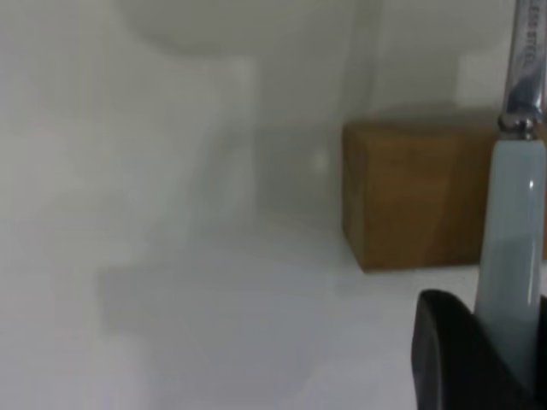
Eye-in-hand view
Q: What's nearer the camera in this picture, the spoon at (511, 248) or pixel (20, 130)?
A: The spoon at (511, 248)
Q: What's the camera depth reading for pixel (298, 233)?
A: 5.8 in
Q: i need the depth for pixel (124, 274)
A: 5.9 in
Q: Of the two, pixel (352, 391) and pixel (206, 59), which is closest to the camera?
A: Pixel (206, 59)
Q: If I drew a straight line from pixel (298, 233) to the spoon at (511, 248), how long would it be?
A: 2.6 in
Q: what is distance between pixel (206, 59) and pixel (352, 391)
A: 4.3 in
